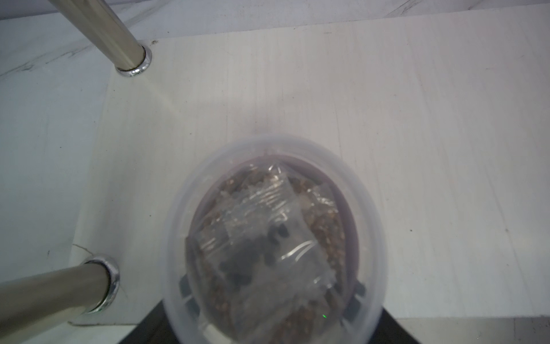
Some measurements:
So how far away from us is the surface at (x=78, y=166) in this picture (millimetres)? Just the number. 213
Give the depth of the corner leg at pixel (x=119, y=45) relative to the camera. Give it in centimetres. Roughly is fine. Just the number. 14
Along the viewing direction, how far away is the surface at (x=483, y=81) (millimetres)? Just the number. 138
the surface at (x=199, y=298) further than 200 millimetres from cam No.
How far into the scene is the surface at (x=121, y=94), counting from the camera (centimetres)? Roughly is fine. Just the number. 15
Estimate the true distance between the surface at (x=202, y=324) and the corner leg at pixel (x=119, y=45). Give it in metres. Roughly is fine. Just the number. 0.18
